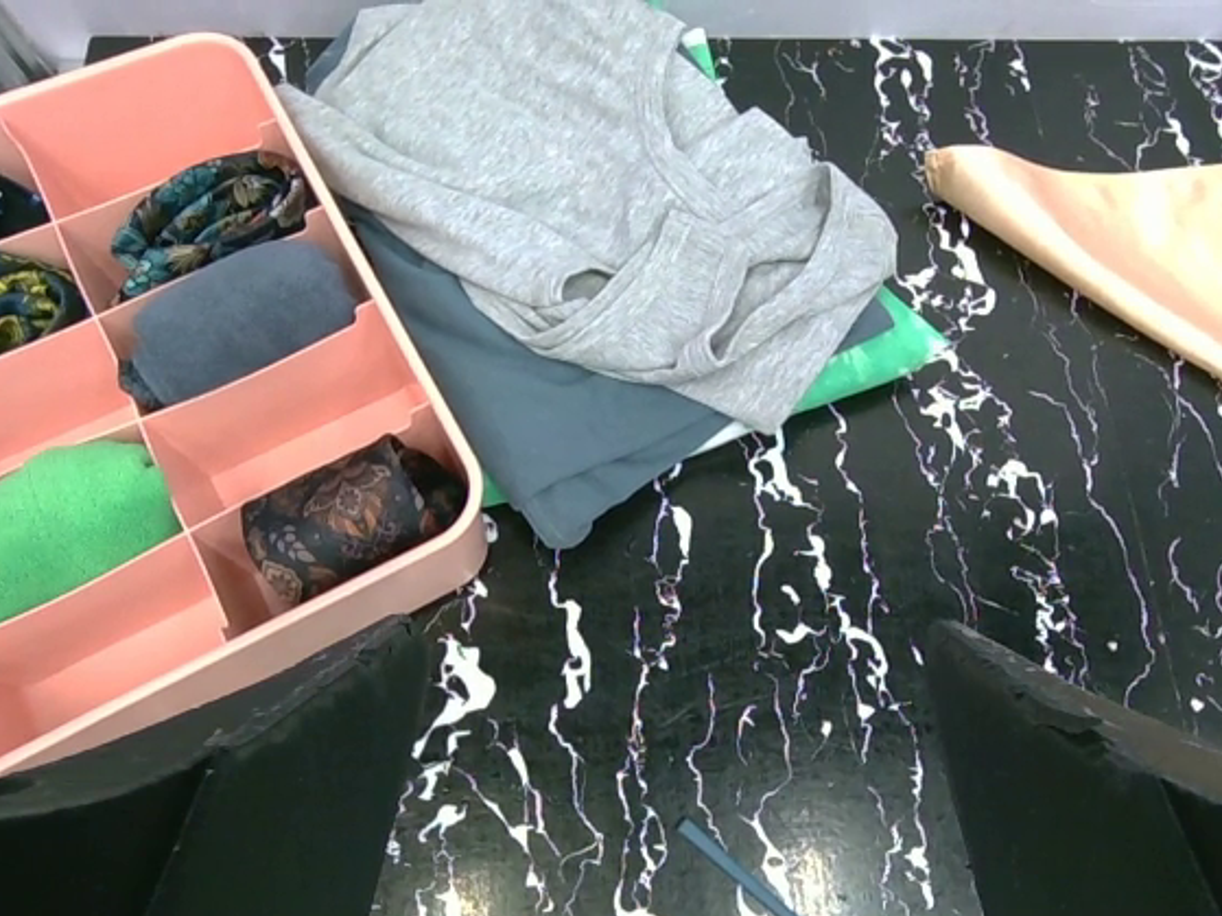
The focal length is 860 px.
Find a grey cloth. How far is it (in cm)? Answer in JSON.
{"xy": [641, 230], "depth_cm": 43.0}
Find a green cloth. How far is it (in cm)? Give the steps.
Position in the image: (84, 508)
Opposite edges: (31, 460), (91, 579)
Apparent size = √((91 − 31)² + (579 − 460)²) = 133 px
True size ≈ 5.3 cm
Distance from the camera = focal length × true size ÷ apparent size = 860 × 5.3 ÷ 133 = 34.3 cm
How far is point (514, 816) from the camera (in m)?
0.39
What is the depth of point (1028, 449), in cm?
46.5
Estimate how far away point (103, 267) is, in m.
0.41
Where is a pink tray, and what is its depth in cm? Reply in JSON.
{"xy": [180, 628], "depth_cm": 39.9}
